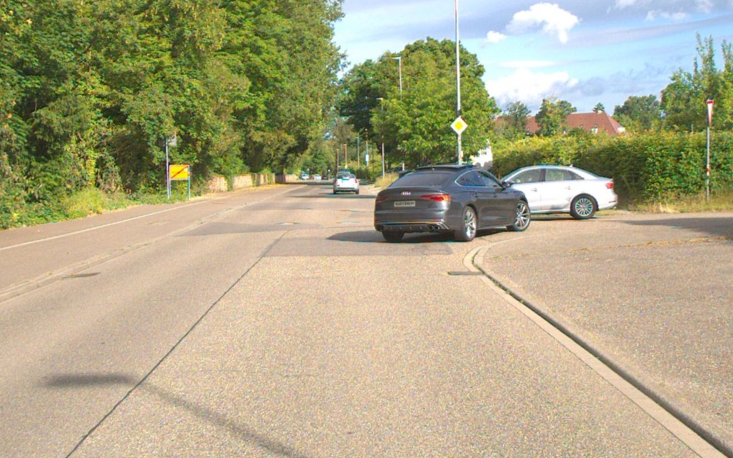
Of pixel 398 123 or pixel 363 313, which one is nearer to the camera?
pixel 363 313

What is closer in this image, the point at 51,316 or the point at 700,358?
the point at 700,358

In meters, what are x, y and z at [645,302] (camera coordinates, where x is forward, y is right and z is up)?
(10.87, 2.97, -0.75)

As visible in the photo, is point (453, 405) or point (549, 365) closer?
point (453, 405)

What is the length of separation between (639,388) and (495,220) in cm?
1330

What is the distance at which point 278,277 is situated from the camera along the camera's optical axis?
14.3 meters

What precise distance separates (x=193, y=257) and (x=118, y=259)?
84.8 inches

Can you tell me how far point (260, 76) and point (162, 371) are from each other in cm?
6213

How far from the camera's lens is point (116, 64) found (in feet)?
152

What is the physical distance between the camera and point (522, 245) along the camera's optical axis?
58.7ft

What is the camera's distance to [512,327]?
32.1 ft

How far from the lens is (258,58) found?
67.0 m

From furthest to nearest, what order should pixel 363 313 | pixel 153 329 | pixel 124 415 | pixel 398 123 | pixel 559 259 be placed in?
pixel 398 123 > pixel 559 259 > pixel 363 313 > pixel 153 329 > pixel 124 415

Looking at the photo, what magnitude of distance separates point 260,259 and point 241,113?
191 feet

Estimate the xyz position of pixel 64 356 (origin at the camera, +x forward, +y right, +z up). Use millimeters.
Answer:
(8880, -2633, -1056)

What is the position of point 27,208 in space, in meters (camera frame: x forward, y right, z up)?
(31.44, -10.54, 0.60)

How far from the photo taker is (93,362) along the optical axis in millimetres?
8538

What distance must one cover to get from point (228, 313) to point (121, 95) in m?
38.1

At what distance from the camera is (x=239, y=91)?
64.1m

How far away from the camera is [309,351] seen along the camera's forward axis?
334 inches

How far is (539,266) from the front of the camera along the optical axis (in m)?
15.0

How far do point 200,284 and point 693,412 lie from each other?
8615 millimetres

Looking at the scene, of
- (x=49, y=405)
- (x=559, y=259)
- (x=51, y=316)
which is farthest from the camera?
(x=559, y=259)
